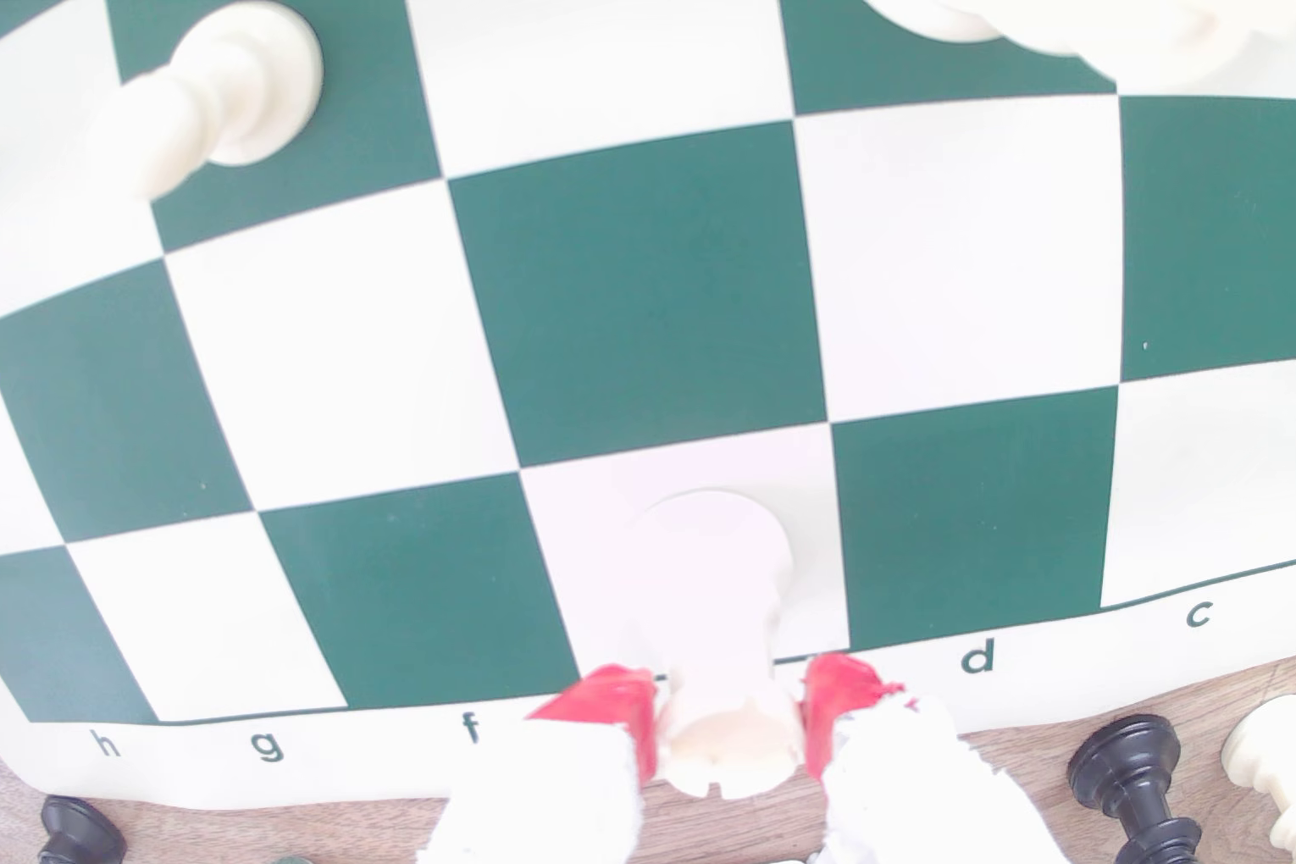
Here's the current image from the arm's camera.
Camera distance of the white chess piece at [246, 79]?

roughly 8.4 cm

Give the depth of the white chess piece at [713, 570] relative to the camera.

roughly 12.5 cm

